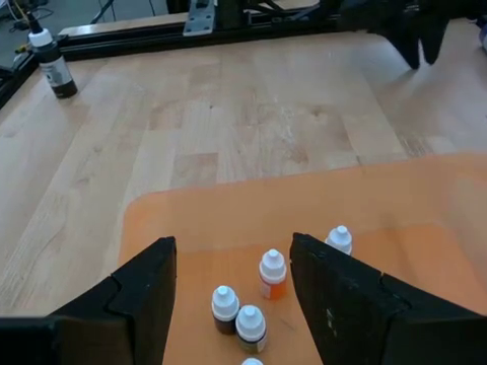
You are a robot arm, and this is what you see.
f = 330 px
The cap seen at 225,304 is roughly 0.016 m across.
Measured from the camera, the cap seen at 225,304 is 0.201 m away.
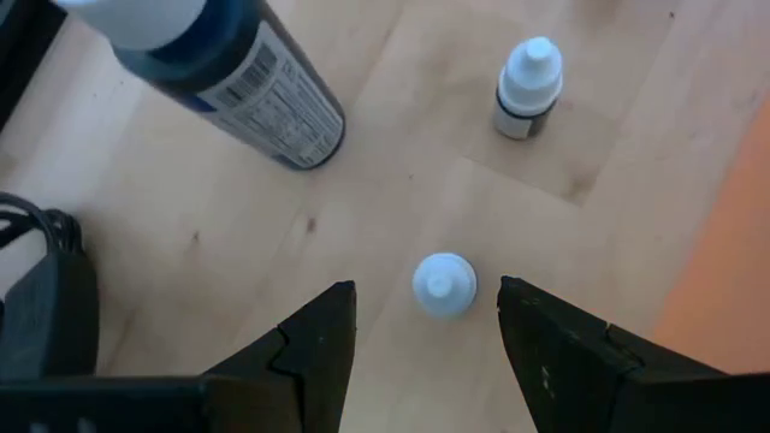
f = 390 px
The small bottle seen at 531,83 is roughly 0.018 m across.
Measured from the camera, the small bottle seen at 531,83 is 0.106 m away.
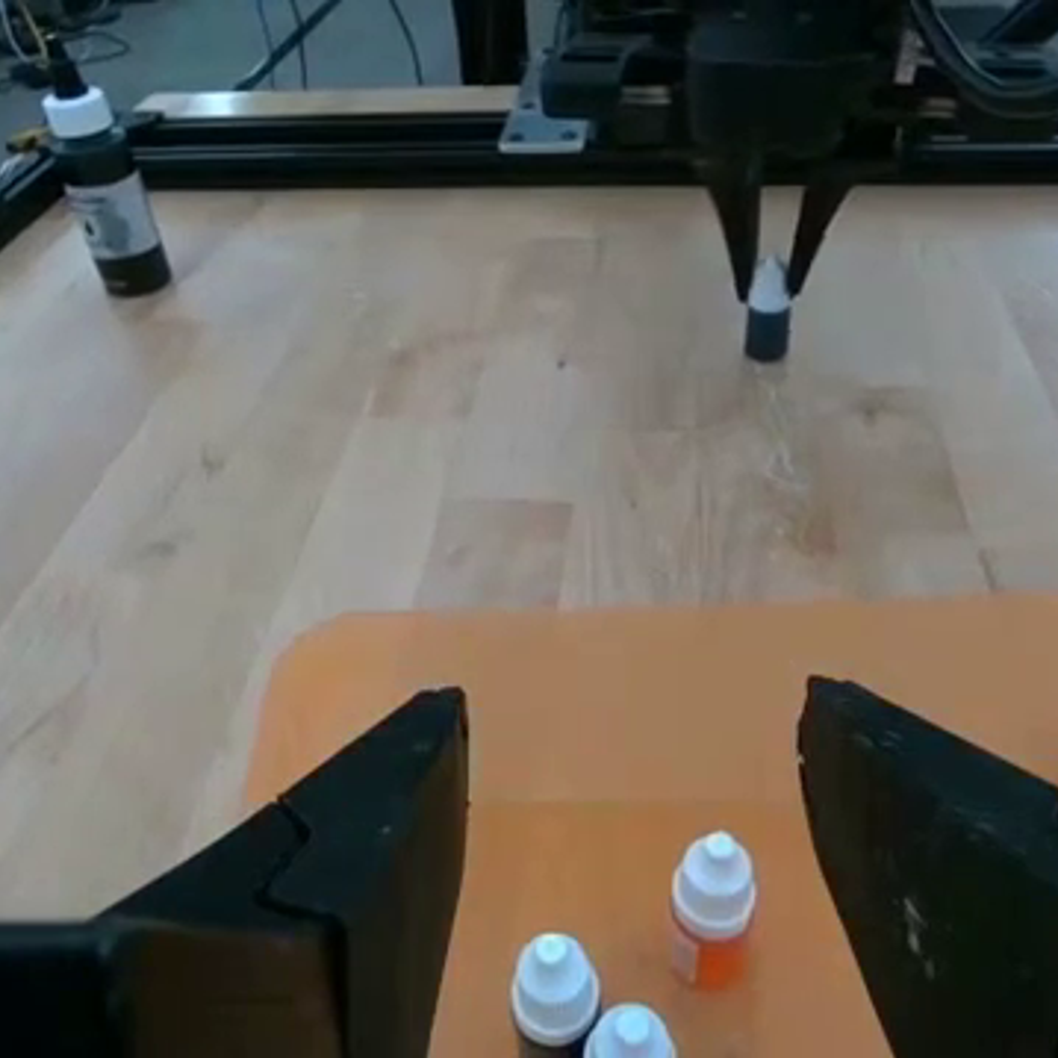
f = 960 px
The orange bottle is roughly 0.016 m across.
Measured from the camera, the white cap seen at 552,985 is 0.181 m away.
